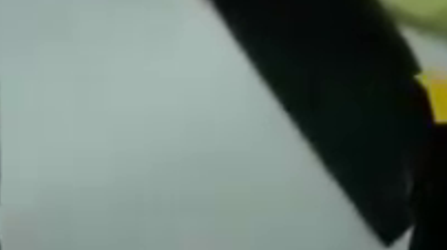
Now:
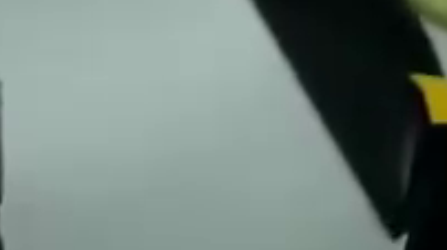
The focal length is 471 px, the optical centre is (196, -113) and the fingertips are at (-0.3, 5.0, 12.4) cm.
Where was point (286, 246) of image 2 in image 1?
out of view
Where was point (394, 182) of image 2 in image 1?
[395, 185]
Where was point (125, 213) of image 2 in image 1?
[115, 229]
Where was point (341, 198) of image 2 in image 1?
[328, 209]
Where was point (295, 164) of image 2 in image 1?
[279, 178]
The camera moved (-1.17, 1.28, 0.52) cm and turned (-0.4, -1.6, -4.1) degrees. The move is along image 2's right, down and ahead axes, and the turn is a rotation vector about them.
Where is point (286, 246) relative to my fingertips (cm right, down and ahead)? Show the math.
Match in image 1: out of view, so can't triangulate
Depth ≈ 14.3 cm
Right of the camera ≈ 3.5 cm
Down from the camera ≈ 14.2 cm
From the fingertips = (right, down, depth) - fingertips = (3.5, 14.2, 14.3) - (-0.3, 5.0, 12.4) = (3.8, 9.2, 1.9) cm
Is that point where the fingertips would close? no
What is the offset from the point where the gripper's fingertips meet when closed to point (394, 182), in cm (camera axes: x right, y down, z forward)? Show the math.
Match in image 1: (395, 185)
Lens distortion: too large to triangulate
Depth ≈ 17.5 cm
Right of the camera ≈ 9.3 cm
Down from the camera ≈ 13.9 cm
From the fingertips = (right, down, depth) - fingertips = (9.3, 13.9, 17.5) - (-0.3, 5.0, 12.4) = (9.6, 8.9, 5.1) cm
Is that point where the fingertips would close? no
